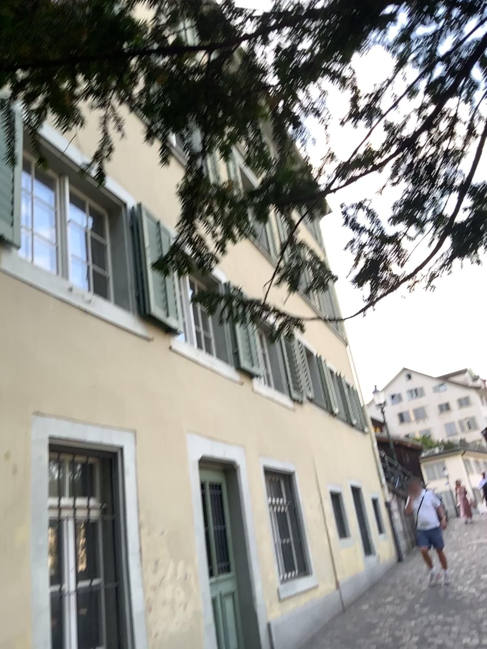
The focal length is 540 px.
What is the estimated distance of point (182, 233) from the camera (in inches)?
47.2

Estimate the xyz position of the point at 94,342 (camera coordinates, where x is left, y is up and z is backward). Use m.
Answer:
(1.19, -0.15, -4.28)

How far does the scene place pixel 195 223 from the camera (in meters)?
1.18

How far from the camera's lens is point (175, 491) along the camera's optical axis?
188 inches

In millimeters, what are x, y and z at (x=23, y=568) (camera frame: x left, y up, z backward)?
(1247, -1380, -3053)

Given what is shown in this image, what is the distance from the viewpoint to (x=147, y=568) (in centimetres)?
416

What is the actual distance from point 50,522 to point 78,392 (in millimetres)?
889

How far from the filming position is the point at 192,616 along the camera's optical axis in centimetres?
452

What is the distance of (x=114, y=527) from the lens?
4.06 m

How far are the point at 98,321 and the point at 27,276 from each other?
806 millimetres

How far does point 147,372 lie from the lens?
4.94 metres

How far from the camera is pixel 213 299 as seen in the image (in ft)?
5.63

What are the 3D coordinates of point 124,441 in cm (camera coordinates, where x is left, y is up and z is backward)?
(94, -93, -425)

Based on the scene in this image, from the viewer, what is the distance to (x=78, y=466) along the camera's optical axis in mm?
3932
